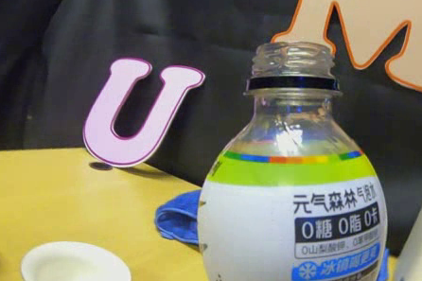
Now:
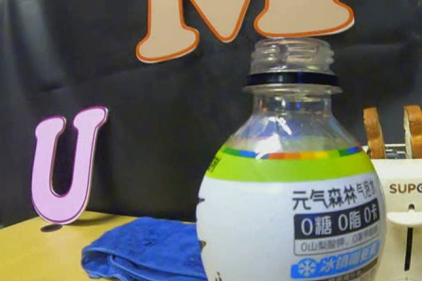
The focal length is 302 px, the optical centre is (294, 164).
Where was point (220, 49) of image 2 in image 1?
[348, 72]
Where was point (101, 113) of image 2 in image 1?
[197, 76]
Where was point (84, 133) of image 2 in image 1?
[171, 89]
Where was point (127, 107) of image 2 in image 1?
[227, 81]
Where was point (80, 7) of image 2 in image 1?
out of view
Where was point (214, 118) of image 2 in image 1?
hidden
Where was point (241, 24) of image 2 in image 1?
[375, 58]
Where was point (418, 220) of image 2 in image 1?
out of view
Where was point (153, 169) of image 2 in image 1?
hidden
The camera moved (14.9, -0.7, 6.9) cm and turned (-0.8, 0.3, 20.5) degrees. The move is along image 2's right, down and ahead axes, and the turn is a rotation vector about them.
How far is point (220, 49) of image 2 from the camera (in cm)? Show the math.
Match in image 1: (348, 72)
Lens distortion: too large to triangulate
Estimated depth ~ 47.6 cm
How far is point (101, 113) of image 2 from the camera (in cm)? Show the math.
Match in image 1: (197, 76)
Lens distortion: too large to triangulate
Estimated depth ~ 59.7 cm
